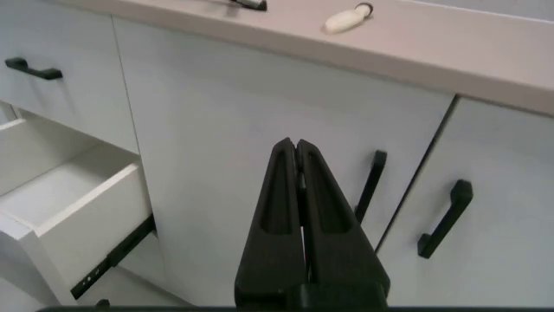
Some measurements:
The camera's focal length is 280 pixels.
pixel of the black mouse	Not in frame
